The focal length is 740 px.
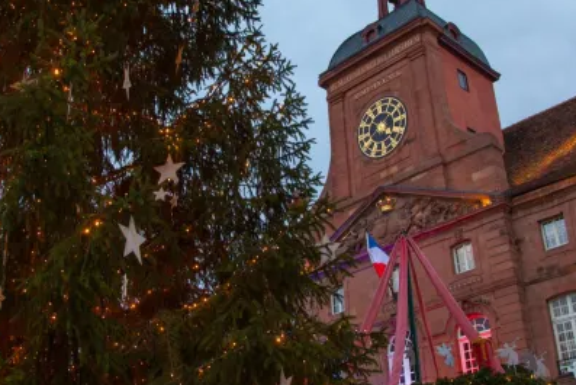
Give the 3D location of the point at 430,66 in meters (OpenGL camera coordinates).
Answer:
(6.00, 5.33, -30.87)

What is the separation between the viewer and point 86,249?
6839mm

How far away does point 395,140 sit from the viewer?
31398 mm

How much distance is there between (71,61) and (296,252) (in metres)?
3.16

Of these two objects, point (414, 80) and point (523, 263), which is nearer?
point (523, 263)

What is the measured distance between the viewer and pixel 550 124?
3097cm

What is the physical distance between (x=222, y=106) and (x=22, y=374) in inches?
158

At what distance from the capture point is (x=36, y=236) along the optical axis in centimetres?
765

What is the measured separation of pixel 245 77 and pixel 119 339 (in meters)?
3.89

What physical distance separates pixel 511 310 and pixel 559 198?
4217mm

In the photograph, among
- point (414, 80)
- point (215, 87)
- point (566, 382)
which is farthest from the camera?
point (414, 80)

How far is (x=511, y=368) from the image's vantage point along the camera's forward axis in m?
13.1

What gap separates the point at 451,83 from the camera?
31.3 meters

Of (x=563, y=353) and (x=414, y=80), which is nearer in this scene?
(x=563, y=353)

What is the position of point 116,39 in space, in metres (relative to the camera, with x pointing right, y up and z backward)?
(-2.10, 1.87, -8.92)

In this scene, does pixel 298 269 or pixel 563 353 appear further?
pixel 563 353

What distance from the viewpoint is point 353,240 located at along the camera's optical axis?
3079 cm

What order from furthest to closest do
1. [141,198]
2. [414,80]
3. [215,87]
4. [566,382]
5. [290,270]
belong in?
1. [414,80]
2. [566,382]
3. [215,87]
4. [290,270]
5. [141,198]

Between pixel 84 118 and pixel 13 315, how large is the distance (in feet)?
6.85

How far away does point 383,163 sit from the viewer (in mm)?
31566

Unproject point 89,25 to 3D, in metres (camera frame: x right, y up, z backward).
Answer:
(-2.08, 1.75, -7.59)

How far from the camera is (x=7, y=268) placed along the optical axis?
24.6ft

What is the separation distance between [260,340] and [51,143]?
8.87ft
